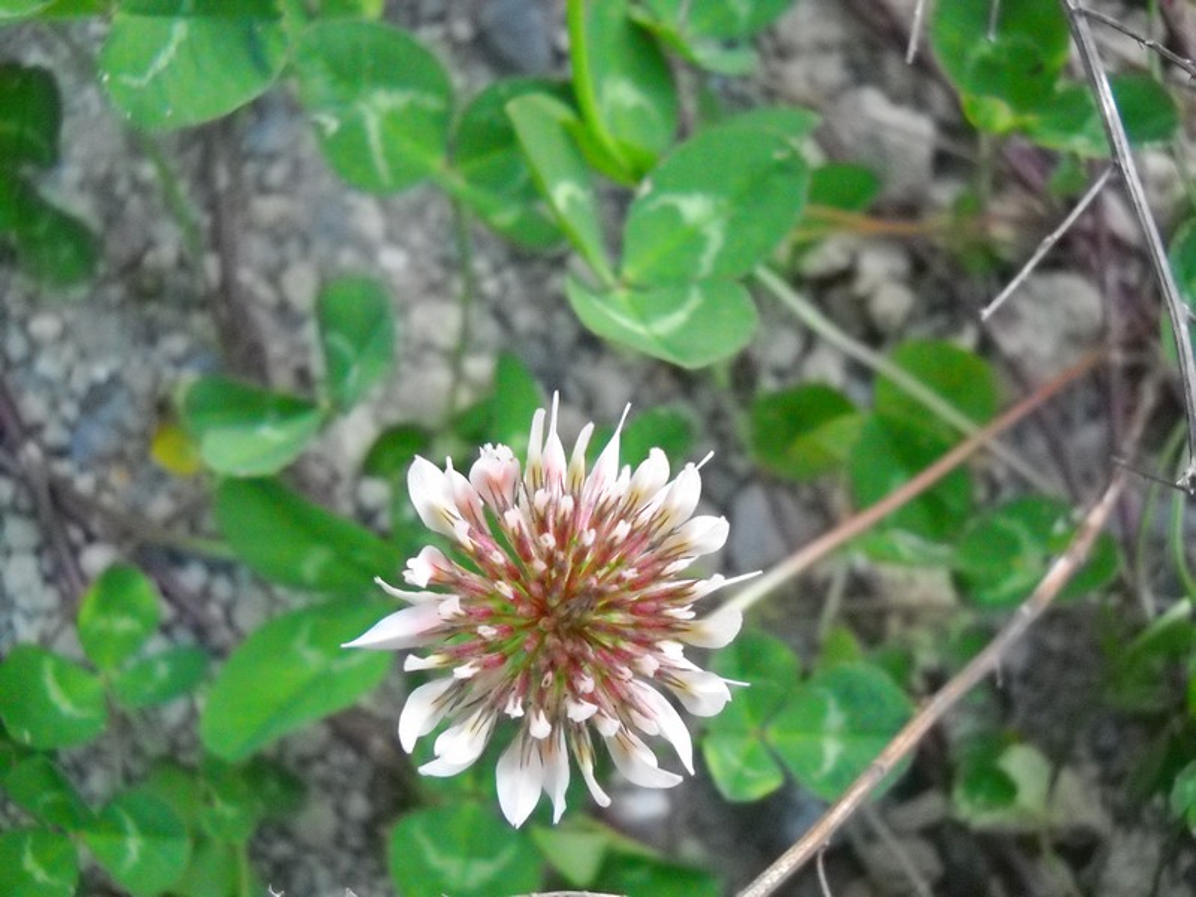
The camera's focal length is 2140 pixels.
Query: Which object, the white clover flower @ (x=556, y=616) or the thin green stem @ (x=893, y=374), has more distance to the camera? Answer in a sentence.
Result: The thin green stem is more distant.
Query: Distance of the heart-shaped leaf @ (x=672, y=319) from the lens? Measure in centimetres. Tell me briefly.
Result: Close to 14.2 centimeters.
Query: How far does the green leaf @ (x=290, y=676) lie from the point of view of this shot? Measure in centimetres. Answer in a sentence.
Result: It's 14.4 centimeters away.
Query: Which is closest to the camera between the spot at pixel (x=660, y=383) and the dry twig @ (x=1047, y=245)? Answer in a sentence.
Result: The dry twig @ (x=1047, y=245) is closer.
Query: I'd like the distance from the camera to the spot at pixel (x=123, y=6). Measure in centimetres. Tell me briefly.
Result: About 13.4 centimeters from the camera.
